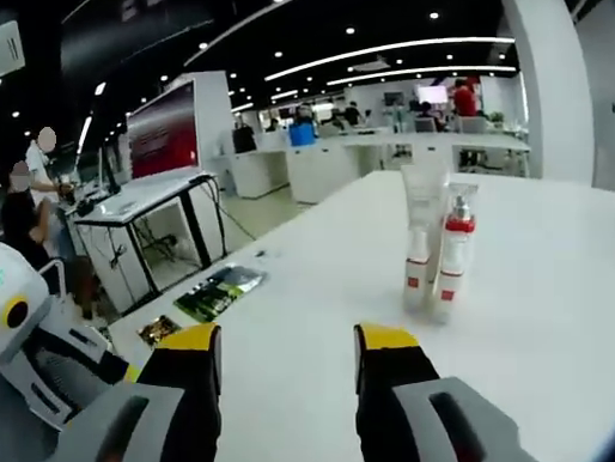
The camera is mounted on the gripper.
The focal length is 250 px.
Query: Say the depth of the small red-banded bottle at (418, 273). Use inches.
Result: 11.3 in
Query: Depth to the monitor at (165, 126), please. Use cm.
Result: 54.4 cm
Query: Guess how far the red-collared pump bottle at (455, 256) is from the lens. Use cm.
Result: 24.5 cm
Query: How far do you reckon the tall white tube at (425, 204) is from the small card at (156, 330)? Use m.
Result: 0.423 m
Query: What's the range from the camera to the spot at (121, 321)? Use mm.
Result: 343 mm
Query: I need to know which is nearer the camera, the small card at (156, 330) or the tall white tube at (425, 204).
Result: the tall white tube
